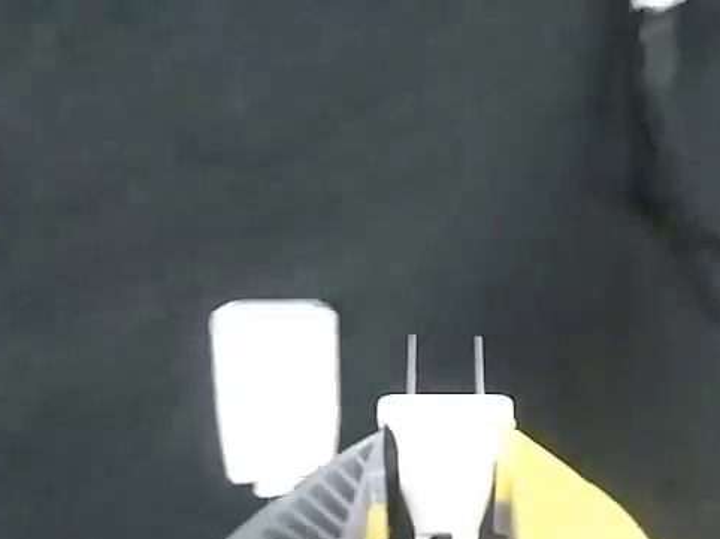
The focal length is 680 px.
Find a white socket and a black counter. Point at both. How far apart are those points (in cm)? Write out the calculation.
White socket: at (275, 391), depth ~ 19.6 cm
Black counter: at (135, 166), depth ~ 18.5 cm
Difference in the image plane ~ 7.1 cm
Depth difference = 19.6 - 18.5 = 1.1 cm
Distance = sqrt(difference in the image plane**2 + depth difference**2) = sqrt(7.1**2 + 1.1**2) = 7.2 cm
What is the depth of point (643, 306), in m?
0.256
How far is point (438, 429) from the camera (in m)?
0.127
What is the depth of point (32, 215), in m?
0.178
